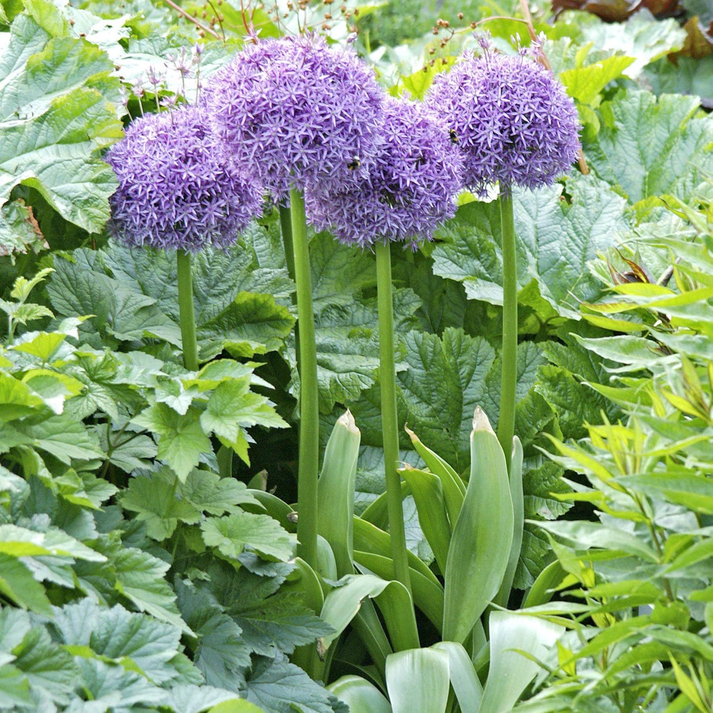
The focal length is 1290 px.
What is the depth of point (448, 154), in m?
1.227
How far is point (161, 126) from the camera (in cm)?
123.3
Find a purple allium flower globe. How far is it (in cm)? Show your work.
Pixel: (297, 113)
Edge pixels: (207, 86), (380, 138)
Apparent size = √((380 − 207)² + (138 − 86)²) = 181 px
Real size ≈ 15.7 cm
Distance from the camera = focal length × real size ÷ apparent size = 1290 × 15.7 ÷ 181 = 111.9 cm
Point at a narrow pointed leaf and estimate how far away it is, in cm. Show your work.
Pixel: (479, 534)
Edge pixels: (462, 641), (483, 413)
Apparent size = √((483 − 462)² + (641 − 413)²) = 229 px
Real size ≈ 23.1 cm
Distance from the camera = focal length × real size ÷ apparent size = 1290 × 23.1 ÷ 229 = 130.1 cm
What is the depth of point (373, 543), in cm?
138.5
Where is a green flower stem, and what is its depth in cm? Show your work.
Pixel: (306, 387)
Edge pixels: (301, 193), (312, 567)
Apparent size = √((312 − 301)² + (567 − 193)²) = 374 px
Real size ≈ 35.9 cm
Distance from the camera = focal length × real size ÷ apparent size = 1290 × 35.9 ÷ 374 = 123.8 cm
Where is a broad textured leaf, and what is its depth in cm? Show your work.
Pixel: (537, 244)
Edge pixels: (434, 268), (627, 222)
Apparent size = √((627 − 434)² + (268 − 222)²) = 198 px
Real size ≈ 25.7 cm
Distance from the camera = focal length × real size ÷ apparent size = 1290 × 25.7 ÷ 198 = 167.4 cm
